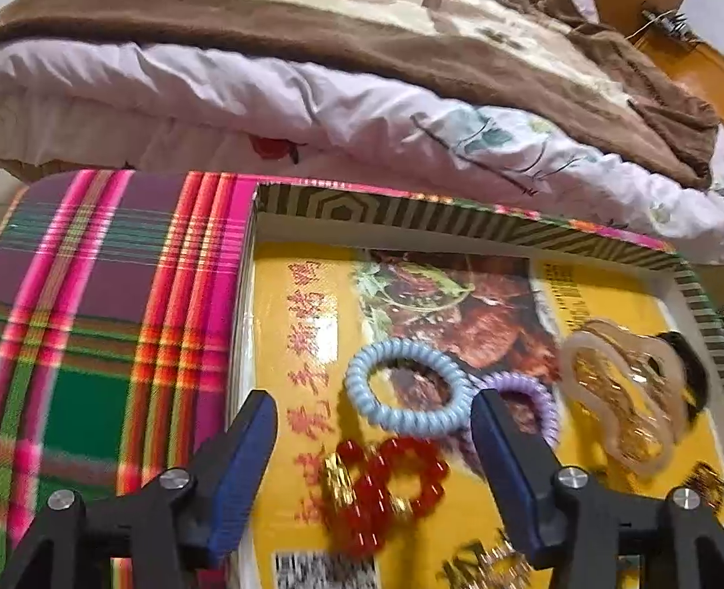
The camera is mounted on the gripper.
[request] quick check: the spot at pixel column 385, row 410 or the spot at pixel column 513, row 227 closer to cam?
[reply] The spot at pixel column 385, row 410.
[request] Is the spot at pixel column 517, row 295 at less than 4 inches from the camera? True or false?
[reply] False.
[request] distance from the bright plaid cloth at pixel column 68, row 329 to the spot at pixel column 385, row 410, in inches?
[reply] Approximately 5.8 inches.
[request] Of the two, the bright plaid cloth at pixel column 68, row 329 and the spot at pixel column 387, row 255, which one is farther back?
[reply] The spot at pixel column 387, row 255.
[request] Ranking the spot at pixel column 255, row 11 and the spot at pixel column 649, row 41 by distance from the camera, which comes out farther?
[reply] The spot at pixel column 649, row 41.
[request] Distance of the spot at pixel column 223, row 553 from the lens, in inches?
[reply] Approximately 2.7 inches.
